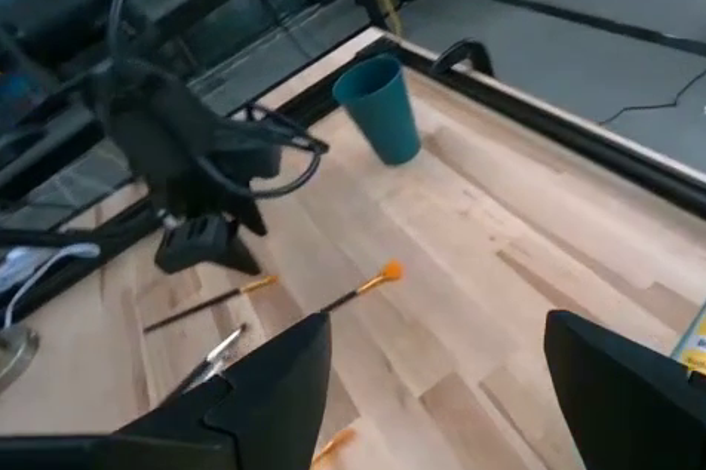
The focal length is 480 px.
- longest extent of the cup: 12.1 cm.
- the cup width estimate: 6.8 cm.
- farther of the orange-tipped brush at pixel (393, 270) and the cup: The cup.
